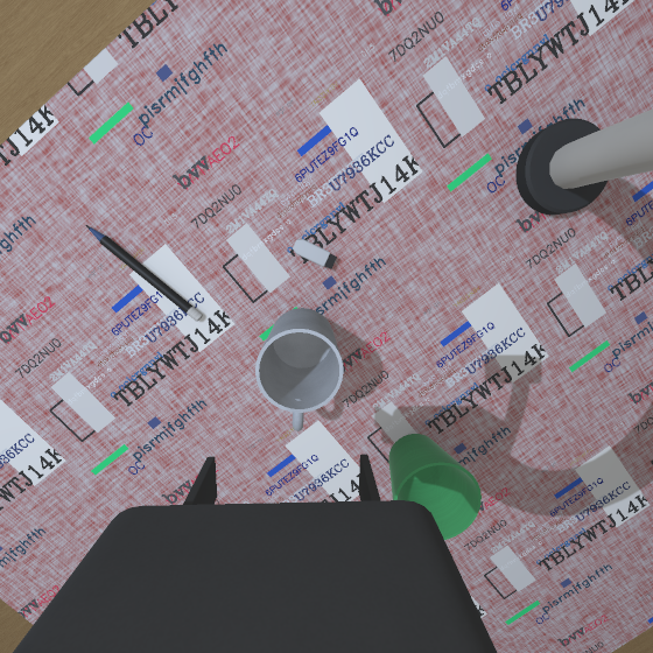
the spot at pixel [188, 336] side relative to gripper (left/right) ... left
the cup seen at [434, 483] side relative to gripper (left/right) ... right
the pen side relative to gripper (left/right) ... left
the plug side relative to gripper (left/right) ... right
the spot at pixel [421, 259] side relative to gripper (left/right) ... right
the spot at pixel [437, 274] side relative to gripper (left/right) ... right
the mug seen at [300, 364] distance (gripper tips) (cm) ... 24.4
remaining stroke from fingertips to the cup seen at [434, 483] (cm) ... 22.8
